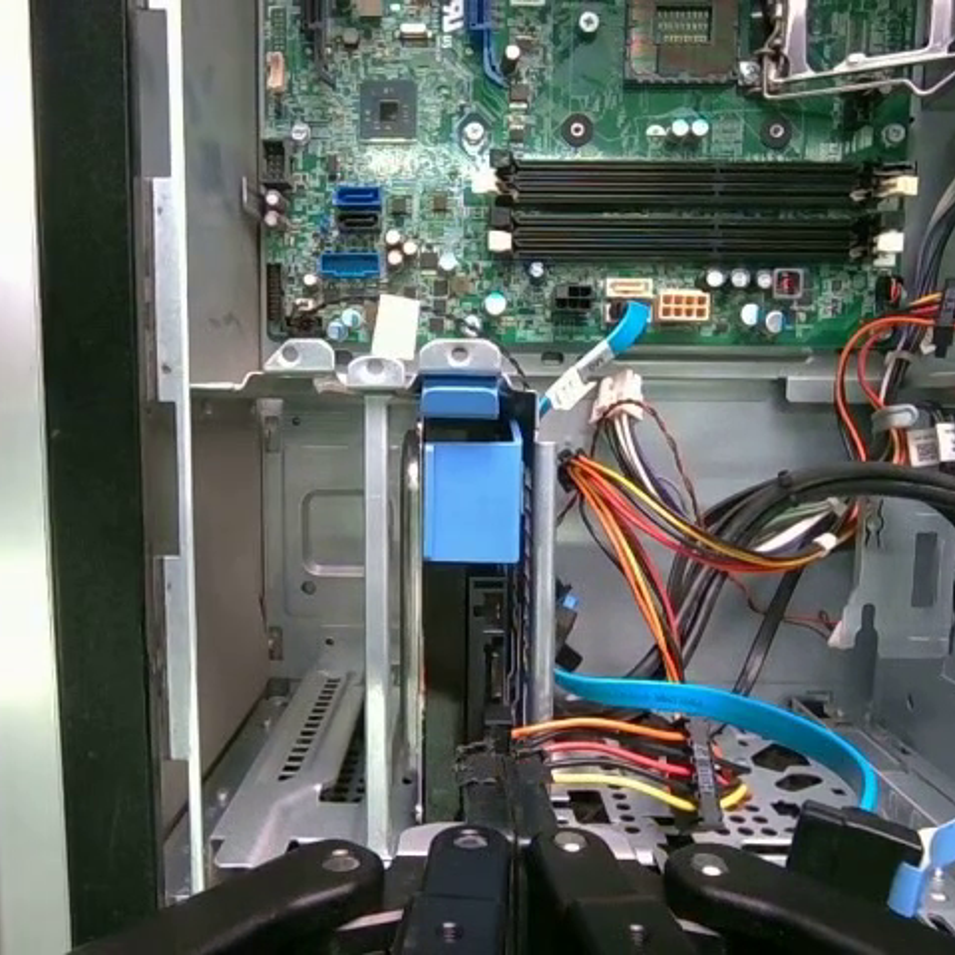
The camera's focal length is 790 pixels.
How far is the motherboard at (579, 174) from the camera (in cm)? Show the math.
Actual size ≈ 23.6 cm
Edge pixels: (261, 174), (906, 174)
Apparent size = 906 - 261 = 645 px
Depth = focal length × actual size / apparent size = 790 × 23.6 / 645 = 28.9 cm
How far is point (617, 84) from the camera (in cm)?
29.6
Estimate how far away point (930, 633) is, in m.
0.270
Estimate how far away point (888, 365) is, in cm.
29.2
